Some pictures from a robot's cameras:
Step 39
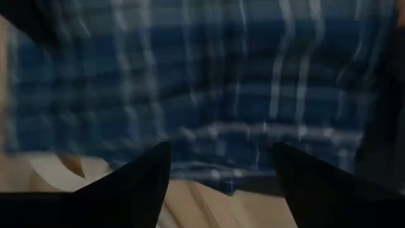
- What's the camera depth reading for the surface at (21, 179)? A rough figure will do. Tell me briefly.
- Maybe 13 inches.
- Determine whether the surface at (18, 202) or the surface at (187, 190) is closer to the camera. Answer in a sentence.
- That would be the surface at (18, 202).
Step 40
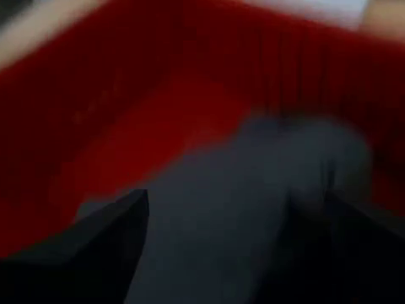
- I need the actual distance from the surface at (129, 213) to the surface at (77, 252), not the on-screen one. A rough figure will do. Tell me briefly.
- Just about 1 inch.
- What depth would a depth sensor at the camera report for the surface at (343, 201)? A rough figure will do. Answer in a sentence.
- I'd estimate 4 inches.
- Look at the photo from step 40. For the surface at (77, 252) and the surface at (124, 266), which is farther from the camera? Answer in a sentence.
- That would be the surface at (124, 266).
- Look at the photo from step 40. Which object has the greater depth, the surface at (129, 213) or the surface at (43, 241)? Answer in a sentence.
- The surface at (129, 213) lies farther out.
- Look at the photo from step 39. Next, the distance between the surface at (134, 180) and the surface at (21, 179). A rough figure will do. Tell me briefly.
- 15 inches
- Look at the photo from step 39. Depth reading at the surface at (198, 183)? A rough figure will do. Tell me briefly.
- Approximately 11 inches.
